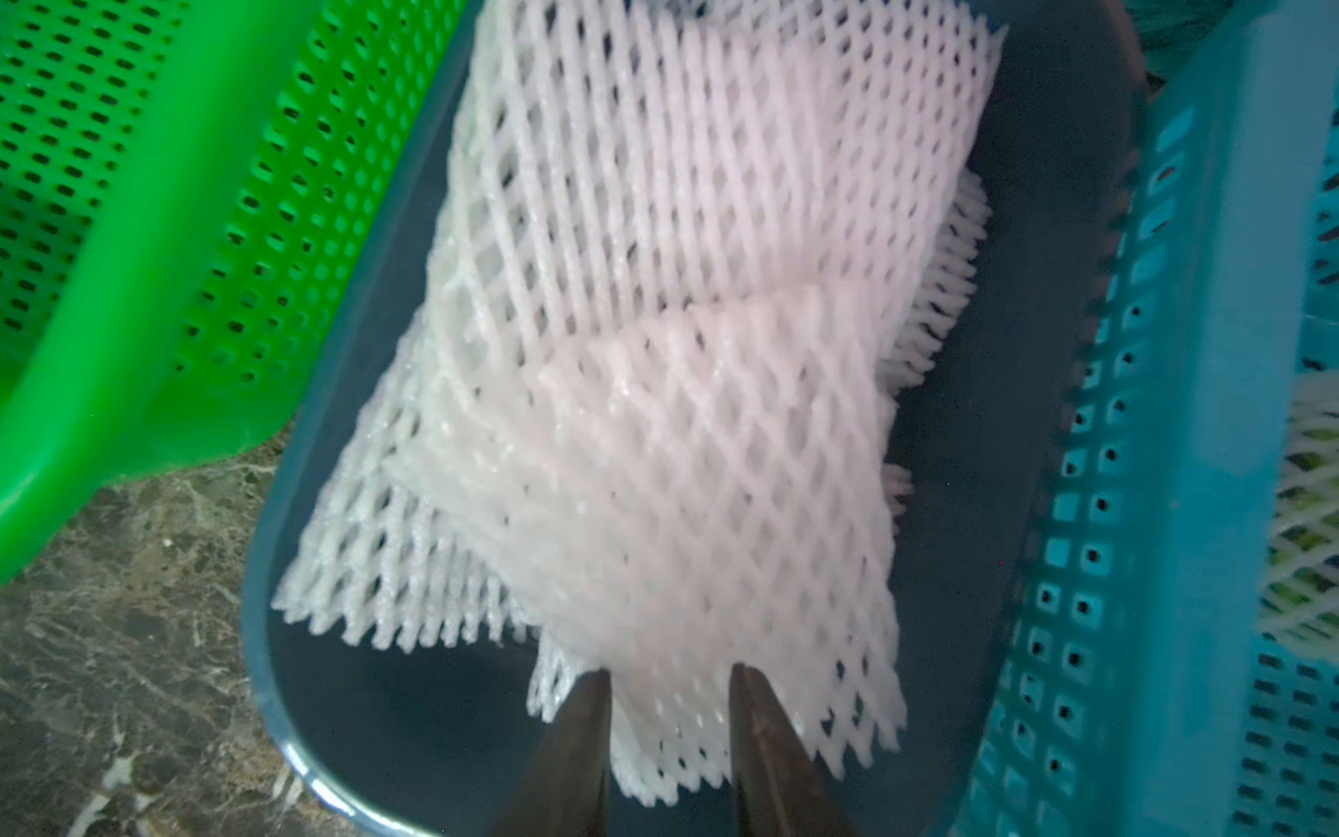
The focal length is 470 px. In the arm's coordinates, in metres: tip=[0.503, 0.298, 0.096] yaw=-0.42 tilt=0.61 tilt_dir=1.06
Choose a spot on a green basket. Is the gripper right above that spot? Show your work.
Green basket: pixel (206, 129)
Spot straight below the gripper: (665, 697)
Gap right in the picture ~ -0.075 m
Gap up in the picture ~ 0.090 m
Picture right, in the arm's axes = (cos(yaw), sin(yaw)) = (cos(-0.42), sin(-0.42)) = (0.913, -0.408)
Picture up, in the arm's axes = (-sin(yaw), cos(yaw)) = (0.408, 0.913)
Move = gap right * picture right + gap up * picture up = -0.075 * (0.913, -0.408) + 0.090 * (0.408, 0.913) = (-0.032, 0.113) m
Target = tip + move = (0.503, 0.298) + (-0.032, 0.113) = (0.471, 0.411) m
Length of the move = sqrt((-0.032)**2 + 0.113**2) = 0.117 m
Lined up (within 0.02 m)? 0.117 >= 0.02, so no
